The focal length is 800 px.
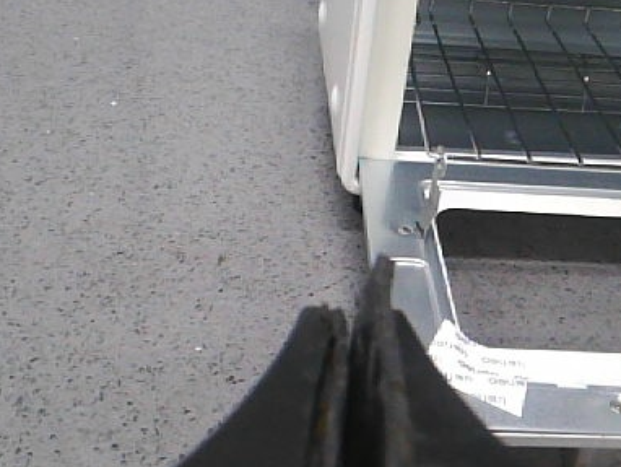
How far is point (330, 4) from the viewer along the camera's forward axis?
468 millimetres

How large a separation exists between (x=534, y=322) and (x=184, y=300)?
0.157 meters

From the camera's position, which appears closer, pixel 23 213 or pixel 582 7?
pixel 23 213

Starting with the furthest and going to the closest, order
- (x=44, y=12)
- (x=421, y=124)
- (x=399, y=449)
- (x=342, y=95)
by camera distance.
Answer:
(x=44, y=12), (x=421, y=124), (x=342, y=95), (x=399, y=449)

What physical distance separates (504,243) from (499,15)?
0.227 m

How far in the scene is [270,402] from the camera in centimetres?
9.1

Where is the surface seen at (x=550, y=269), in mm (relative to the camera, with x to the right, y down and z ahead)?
(119, 18, 392)

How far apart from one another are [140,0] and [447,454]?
0.613m

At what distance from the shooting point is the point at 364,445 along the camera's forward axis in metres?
0.097

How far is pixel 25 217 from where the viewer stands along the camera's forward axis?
399 mm

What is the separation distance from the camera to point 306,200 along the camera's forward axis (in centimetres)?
42.8

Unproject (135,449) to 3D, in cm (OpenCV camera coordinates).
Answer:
(-6.2, 7.6, 29.5)

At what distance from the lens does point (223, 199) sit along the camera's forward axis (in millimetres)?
424

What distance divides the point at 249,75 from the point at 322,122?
0.079m

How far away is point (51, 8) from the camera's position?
0.610 metres

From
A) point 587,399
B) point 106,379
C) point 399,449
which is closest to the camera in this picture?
point 399,449

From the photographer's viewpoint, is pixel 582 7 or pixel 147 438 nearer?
pixel 147 438

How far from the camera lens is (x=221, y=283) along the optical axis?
1.211 ft

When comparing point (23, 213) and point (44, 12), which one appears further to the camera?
point (44, 12)

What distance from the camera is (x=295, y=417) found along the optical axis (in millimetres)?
86

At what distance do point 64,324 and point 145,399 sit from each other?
0.183ft

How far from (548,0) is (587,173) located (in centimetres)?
21.8

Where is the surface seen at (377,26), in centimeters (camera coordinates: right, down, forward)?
(2.9, -9.0, 34.4)
